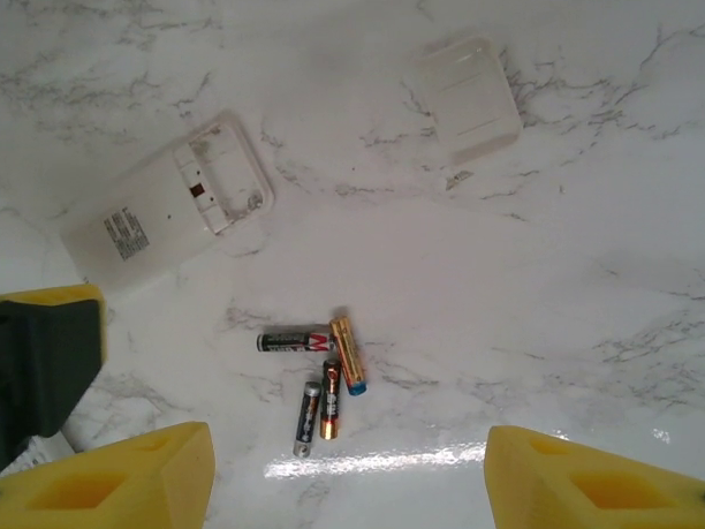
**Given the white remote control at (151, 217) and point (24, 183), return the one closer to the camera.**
The white remote control at (151, 217)

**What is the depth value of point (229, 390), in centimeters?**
26.6 centimeters

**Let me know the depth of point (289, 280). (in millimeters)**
251 millimeters

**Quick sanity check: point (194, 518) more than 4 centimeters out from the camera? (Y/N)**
Y

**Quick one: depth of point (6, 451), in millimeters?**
164 millimeters

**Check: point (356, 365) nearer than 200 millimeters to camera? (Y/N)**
N

